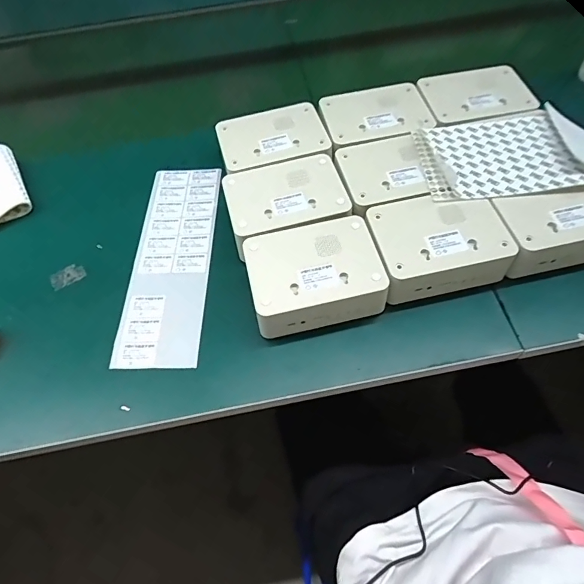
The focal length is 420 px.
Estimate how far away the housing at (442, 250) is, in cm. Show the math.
Opposite edges: (380, 256), (507, 229)
True size ~ 14.8 cm
Size in pixels = sqrt((507 - 380)**2 + (256 - 229)**2) = 130 px
Depth = focal length * true size / size in pixels = 420 * 14.8 / 130 = 47.8 cm
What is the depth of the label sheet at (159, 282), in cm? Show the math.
Opposite edges: (179, 169), (152, 369)
True size ~ 25.3 cm
Size in pixels = sqrt((179 - 152)**2 + (369 - 169)**2) = 202 px
Depth = focal length * true size / size in pixels = 420 * 25.3 / 202 = 52.6 cm
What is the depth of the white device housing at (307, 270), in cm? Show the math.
Opposite edges: (250, 290), (381, 261)
True size ~ 15.0 cm
Size in pixels = sqrt((381 - 250)**2 + (290 - 261)**2) = 134 px
Depth = focal length * true size / size in pixels = 420 * 15.0 / 134 = 47.0 cm
